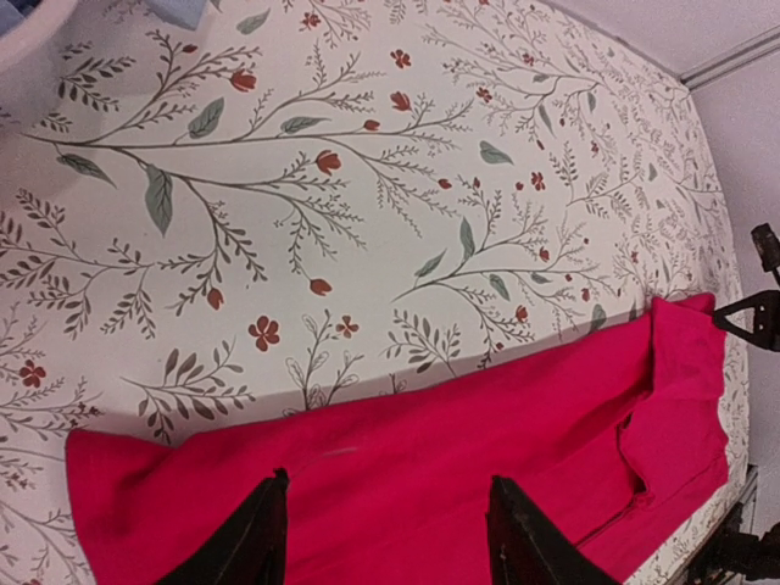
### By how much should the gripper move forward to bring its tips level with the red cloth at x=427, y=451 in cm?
Around 9.2 centimeters.

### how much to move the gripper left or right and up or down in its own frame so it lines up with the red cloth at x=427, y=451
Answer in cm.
2.2 centimeters right / 8.5 centimeters down.

